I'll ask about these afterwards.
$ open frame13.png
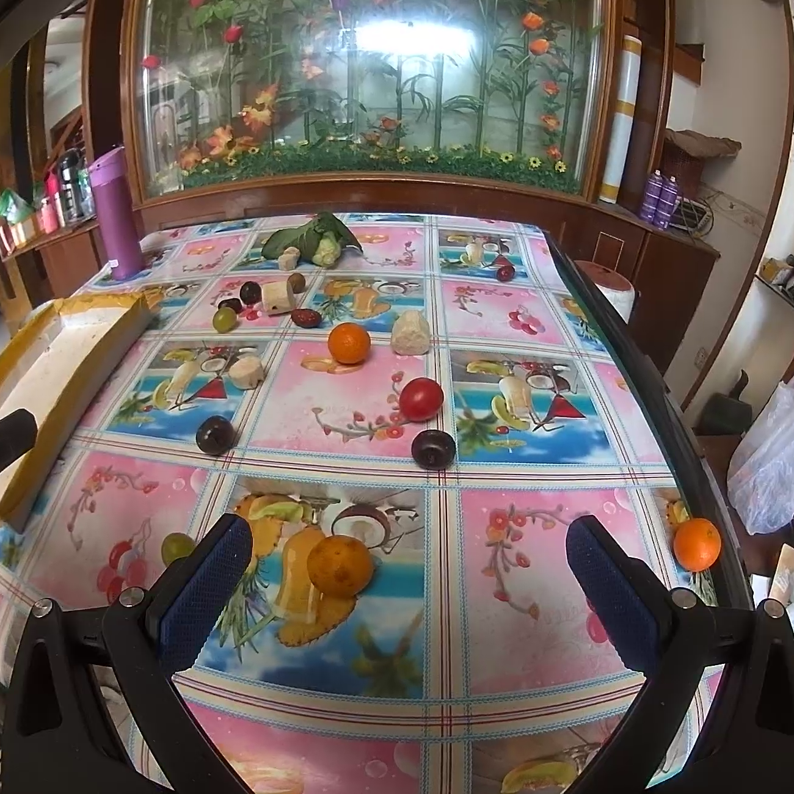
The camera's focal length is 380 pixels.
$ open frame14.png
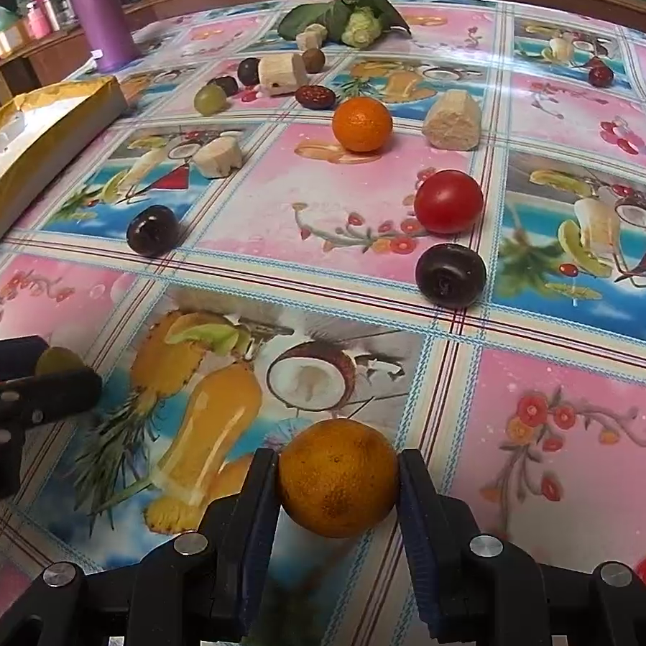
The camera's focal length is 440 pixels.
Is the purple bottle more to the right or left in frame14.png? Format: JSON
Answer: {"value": "left"}
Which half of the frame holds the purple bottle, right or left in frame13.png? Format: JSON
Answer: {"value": "right"}
